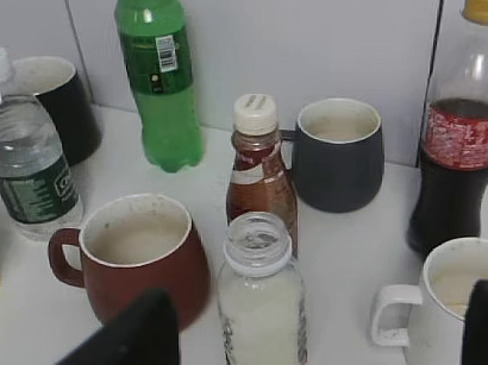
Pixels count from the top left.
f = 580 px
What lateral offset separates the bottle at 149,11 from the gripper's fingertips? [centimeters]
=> Left 13.7 cm.
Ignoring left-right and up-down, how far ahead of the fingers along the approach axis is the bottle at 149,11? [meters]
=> Approximately 0.416 m.
